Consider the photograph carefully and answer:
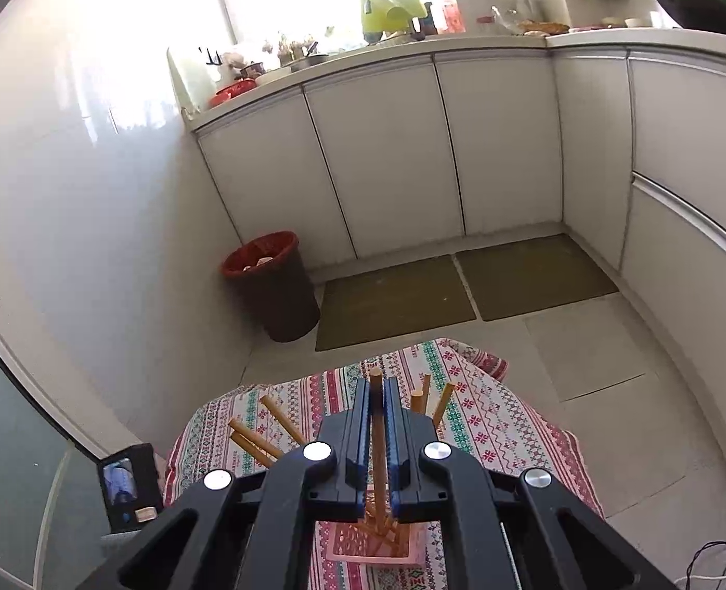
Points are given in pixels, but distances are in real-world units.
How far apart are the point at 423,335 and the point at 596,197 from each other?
700 millimetres

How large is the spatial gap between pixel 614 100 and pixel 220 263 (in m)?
1.25

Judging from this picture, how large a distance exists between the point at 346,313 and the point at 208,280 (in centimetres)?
46.5

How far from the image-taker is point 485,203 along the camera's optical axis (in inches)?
40.75

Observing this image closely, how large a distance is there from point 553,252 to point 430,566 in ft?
3.62

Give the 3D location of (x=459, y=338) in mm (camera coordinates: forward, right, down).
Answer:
(856, 267, 119)

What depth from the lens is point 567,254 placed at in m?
0.99

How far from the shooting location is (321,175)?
0.99m

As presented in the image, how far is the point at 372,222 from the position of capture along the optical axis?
109.5cm

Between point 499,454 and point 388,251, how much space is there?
91.1 centimetres

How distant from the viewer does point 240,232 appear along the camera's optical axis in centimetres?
111.8

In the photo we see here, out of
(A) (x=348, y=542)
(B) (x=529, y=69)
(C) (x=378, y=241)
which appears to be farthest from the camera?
(C) (x=378, y=241)

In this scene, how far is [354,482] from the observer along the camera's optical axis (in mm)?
69

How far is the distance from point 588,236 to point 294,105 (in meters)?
1.04

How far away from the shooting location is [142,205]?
63.9cm

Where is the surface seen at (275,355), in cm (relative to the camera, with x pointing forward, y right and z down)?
(100.8, -28.5, 19.5)

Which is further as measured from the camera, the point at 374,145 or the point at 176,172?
the point at 374,145

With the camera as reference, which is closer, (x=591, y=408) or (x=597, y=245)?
(x=591, y=408)

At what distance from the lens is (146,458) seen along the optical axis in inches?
9.48

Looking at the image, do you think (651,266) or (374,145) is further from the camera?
(374,145)

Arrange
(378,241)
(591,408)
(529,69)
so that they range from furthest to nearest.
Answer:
(378,241), (529,69), (591,408)

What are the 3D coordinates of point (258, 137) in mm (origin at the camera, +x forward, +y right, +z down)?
(912, -340, -511)

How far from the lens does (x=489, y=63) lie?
2.422ft
